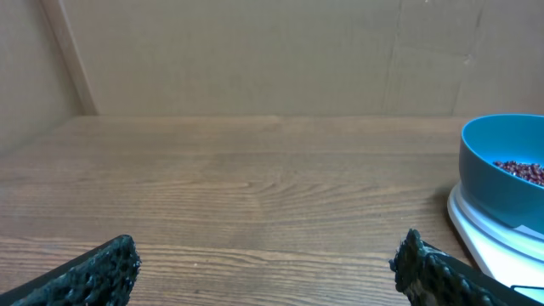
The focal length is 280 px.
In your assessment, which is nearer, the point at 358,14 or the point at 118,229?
the point at 118,229

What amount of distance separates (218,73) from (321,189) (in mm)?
351

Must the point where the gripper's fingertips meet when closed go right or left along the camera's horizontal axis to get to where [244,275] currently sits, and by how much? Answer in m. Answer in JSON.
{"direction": "left", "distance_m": 0.028}

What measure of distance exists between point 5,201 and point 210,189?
291 millimetres

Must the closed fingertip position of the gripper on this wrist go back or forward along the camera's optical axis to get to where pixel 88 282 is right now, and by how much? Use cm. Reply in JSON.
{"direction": "back", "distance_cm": 2.3}

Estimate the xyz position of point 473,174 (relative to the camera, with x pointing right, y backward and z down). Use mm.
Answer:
(193, -264, 20)

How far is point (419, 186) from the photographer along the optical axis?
0.379m

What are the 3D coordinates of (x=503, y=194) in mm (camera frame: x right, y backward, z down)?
(202, -240, 35)

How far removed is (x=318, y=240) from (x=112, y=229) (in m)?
0.245

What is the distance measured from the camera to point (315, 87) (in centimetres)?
58.4

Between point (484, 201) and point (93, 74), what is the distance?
736 mm

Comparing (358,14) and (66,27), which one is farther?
(66,27)

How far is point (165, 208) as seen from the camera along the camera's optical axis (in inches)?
14.21

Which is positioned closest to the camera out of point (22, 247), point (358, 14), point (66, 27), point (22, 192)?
point (22, 247)

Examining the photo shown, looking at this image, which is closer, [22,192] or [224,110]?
[22,192]

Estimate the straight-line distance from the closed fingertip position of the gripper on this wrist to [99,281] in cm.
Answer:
5.2

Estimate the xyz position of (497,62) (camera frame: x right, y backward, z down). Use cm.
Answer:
(43.4, -52.9, -17.7)

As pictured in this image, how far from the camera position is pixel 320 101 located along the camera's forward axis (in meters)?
0.598

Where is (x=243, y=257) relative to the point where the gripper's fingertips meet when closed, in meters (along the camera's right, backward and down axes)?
(-0.031, -0.193, 0.074)

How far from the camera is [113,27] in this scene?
560mm

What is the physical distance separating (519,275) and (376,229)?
124 millimetres

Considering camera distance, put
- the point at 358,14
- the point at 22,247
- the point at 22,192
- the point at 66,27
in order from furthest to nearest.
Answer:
1. the point at 66,27
2. the point at 358,14
3. the point at 22,192
4. the point at 22,247

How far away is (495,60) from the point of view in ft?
1.730

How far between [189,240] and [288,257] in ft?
0.374

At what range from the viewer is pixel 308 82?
0.579 meters

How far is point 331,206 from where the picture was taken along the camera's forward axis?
352 mm

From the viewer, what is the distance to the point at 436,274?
7.8cm
